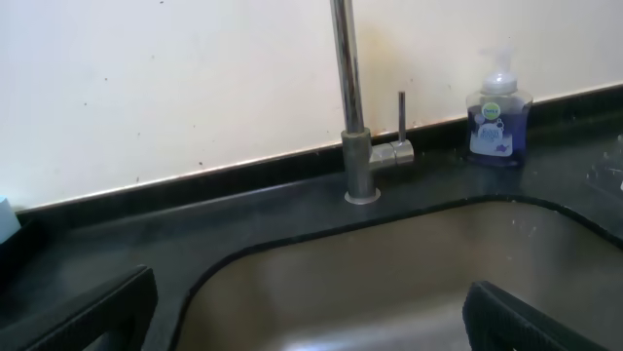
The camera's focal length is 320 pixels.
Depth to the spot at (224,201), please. around 489 mm
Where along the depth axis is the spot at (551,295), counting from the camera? around 357 mm
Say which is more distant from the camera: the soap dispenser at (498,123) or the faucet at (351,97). the soap dispenser
